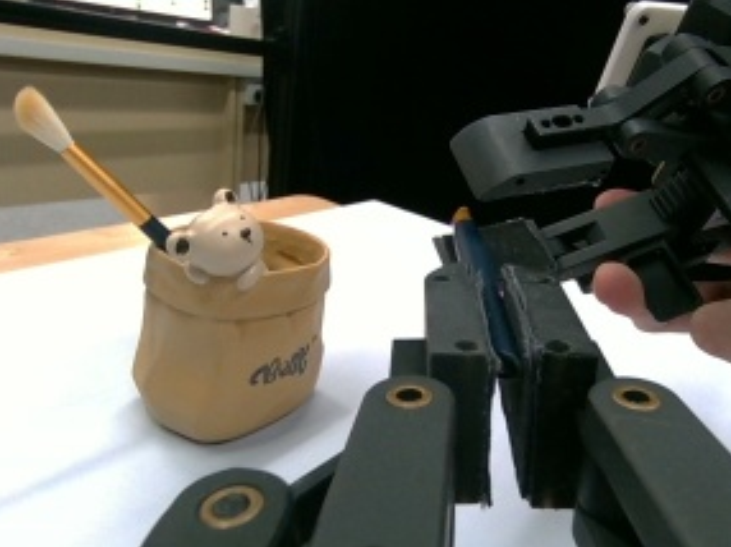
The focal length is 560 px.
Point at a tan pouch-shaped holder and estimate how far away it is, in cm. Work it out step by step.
Location: (231, 341)
Opposite edges: (144, 324), (320, 339)
Size in pixels = √((320 − 144)² + (339 − 324)²) = 177 px
Real size ≈ 7.3 cm
Depth = focal length × real size ÷ size in pixels = 560 × 7.3 ÷ 177 = 23.1 cm
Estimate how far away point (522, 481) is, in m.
0.088
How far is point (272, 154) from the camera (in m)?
1.585
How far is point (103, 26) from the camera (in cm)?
109.3
